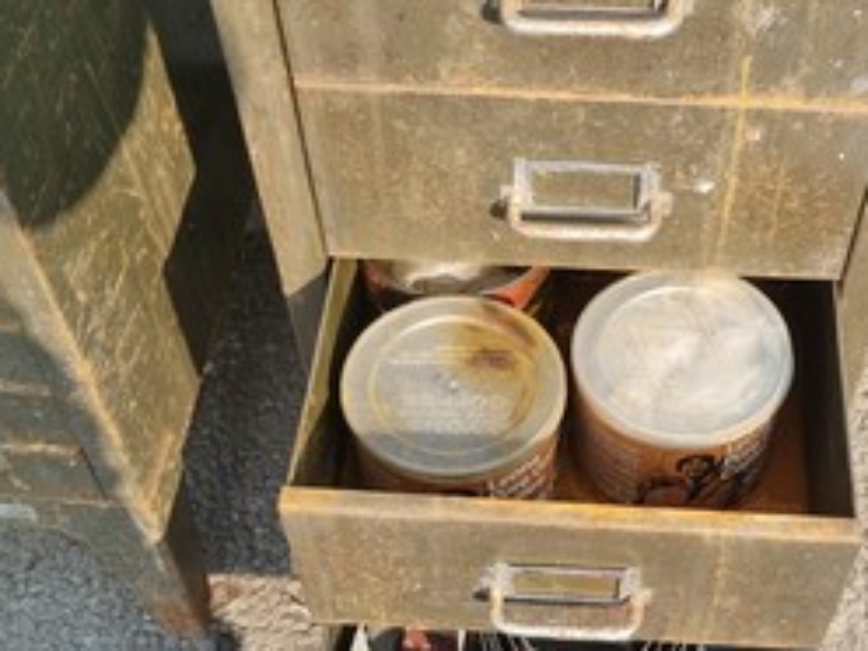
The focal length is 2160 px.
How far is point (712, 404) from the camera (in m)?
1.038
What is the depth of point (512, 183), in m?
0.987
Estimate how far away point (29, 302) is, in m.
1.046
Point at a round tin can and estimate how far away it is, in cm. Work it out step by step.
Pixel: (677, 390)
Opposite edges: (645, 505), (708, 274)
Size in pixels = sqrt((708 - 645)^2 + (505 - 274)^2) = 239 px
Real size ≈ 11.6 cm
Distance from the camera = focal length * real size / size in pixels = 2160 * 11.6 / 239 = 104.8 cm
